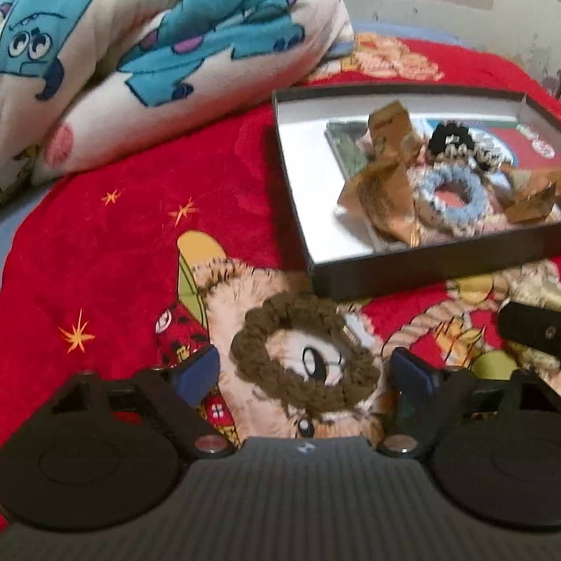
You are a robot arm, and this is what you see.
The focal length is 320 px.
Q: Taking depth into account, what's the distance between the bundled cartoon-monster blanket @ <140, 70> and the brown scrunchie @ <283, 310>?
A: 29.5 cm
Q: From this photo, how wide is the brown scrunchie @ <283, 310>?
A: 5.1 cm
